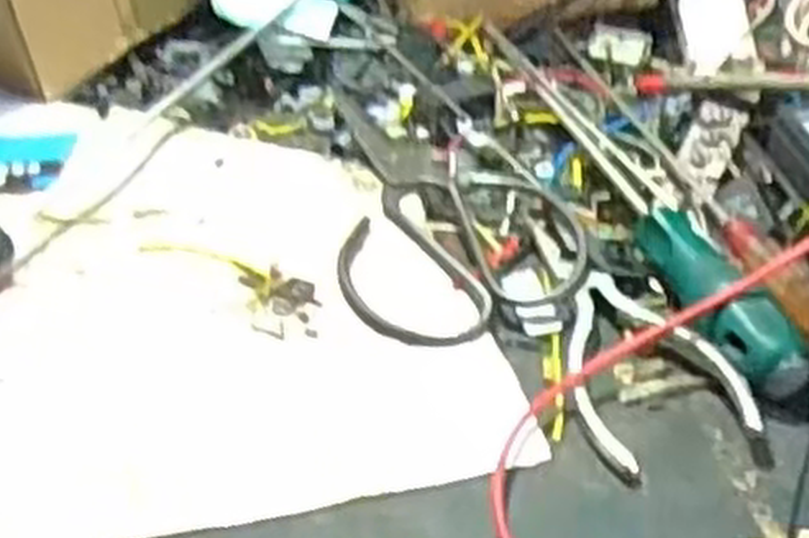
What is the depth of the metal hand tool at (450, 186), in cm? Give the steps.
Edges: (335, 109), (583, 228)
True size across the view ≈ 12.7 cm
Apparent size = √((583 − 335)² + (228 − 109)²) = 275 px
Focal length ≈ 1140 px
Depth = focal length × true size / apparent size = 1140 × 12.7 / 275 = 52.6 cm
